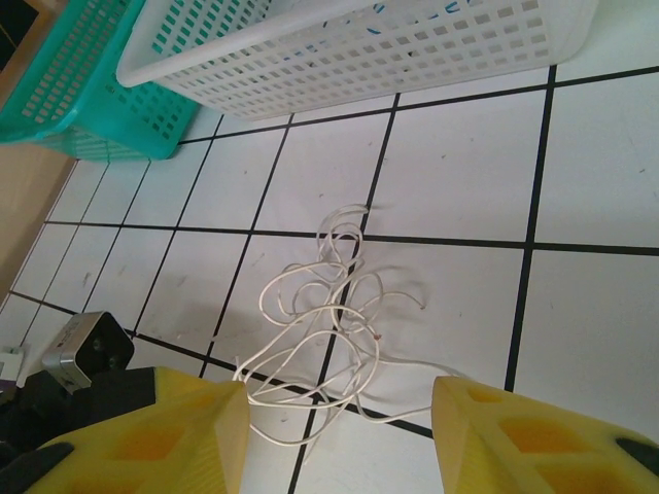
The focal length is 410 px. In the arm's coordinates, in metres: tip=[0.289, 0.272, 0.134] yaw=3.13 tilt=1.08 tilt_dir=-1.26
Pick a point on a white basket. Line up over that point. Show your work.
White basket: pixel (252, 59)
Where the gripper would land: (477, 441)
Offset right in the image ≈ -0.074 m
Offset up in the image ≈ 0.217 m
Image right, in the arm's axes = (cos(yaw), sin(yaw)) = (cos(3.13), sin(3.13)) = (-1.000, 0.012)
Image up, in the arm's axes = (-sin(yaw), cos(yaw)) = (-0.012, -1.000)
Move = offset right * image right + offset up * image up = -0.074 * (-1.000, 0.012) + 0.217 * (-0.012, -1.000) = (0.071, -0.218) m
New position = tip + move = (0.289, 0.272) + (0.071, -0.218) = (0.360, 0.054) m
Distance to move = sqrt(0.071^2 + (-0.218)^2) = 0.229 m
Lined up before moving (within 0.02 m)? 0.229 >= 0.02, so no
